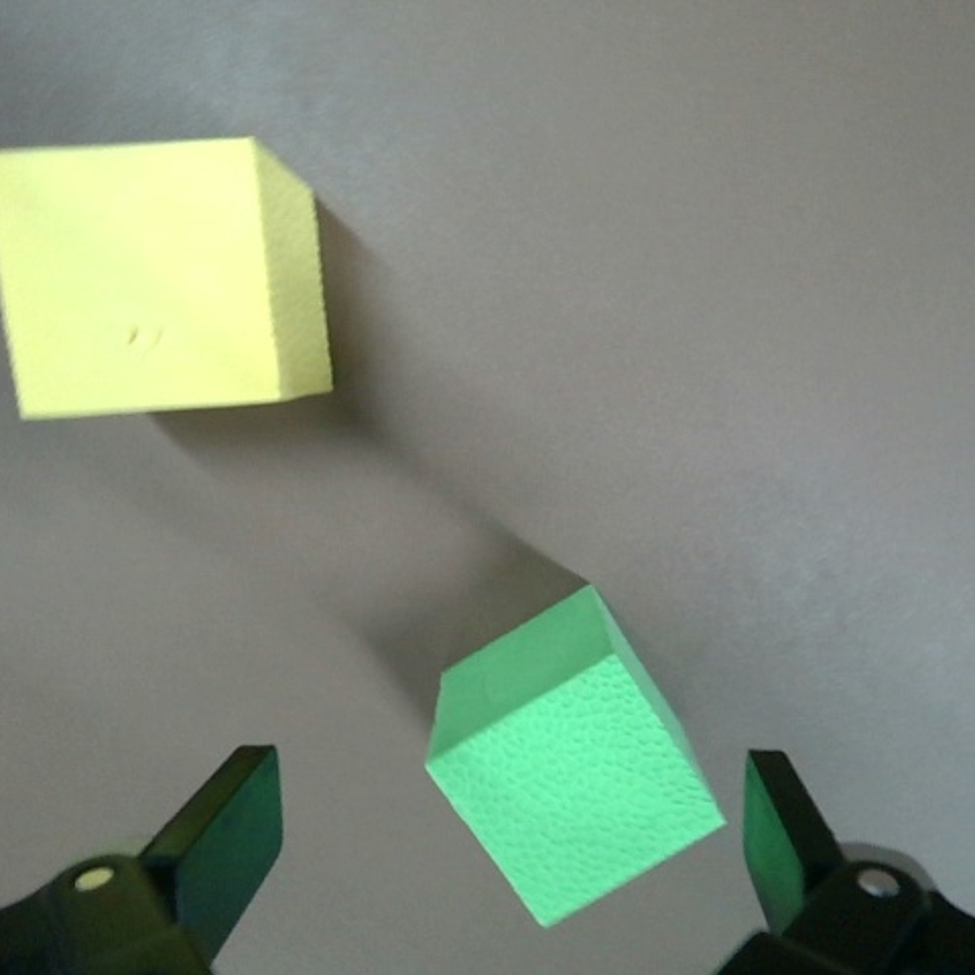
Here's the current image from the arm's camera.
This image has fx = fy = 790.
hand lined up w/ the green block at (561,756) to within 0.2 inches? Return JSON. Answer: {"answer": false}
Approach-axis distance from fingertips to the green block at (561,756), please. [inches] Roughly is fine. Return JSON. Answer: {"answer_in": 2}
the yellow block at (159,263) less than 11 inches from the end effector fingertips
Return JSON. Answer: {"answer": true}
